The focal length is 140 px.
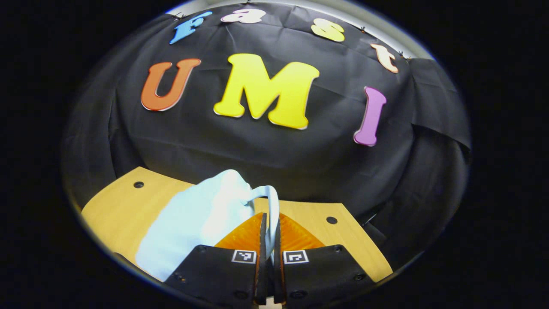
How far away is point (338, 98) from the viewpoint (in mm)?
432

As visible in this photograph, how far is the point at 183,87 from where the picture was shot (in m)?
0.36

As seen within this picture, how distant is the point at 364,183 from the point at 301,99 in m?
0.54

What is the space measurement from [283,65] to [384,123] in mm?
538

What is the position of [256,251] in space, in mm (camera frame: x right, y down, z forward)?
(-11, 71, 68)

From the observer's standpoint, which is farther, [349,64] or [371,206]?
[371,206]

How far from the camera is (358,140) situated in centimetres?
48.9

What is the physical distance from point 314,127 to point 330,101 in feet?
0.43

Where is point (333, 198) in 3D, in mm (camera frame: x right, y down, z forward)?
(280, 230, 575)

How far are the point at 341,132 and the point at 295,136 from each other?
187mm

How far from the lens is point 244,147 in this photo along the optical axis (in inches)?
18.00

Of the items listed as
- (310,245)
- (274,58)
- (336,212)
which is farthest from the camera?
(336,212)

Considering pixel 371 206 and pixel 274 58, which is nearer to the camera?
pixel 274 58

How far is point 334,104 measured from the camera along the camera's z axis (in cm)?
43.9

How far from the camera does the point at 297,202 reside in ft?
1.84

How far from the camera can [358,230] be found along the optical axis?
0.40 meters

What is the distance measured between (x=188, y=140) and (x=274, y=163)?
34.0 cm

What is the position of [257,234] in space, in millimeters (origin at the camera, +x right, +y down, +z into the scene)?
(-13, 72, 91)

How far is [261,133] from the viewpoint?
1.467 feet

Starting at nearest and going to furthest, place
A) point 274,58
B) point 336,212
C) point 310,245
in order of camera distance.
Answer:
point 310,245
point 274,58
point 336,212

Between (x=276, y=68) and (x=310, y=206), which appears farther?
(x=310, y=206)

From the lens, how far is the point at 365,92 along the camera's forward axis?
1.401 ft
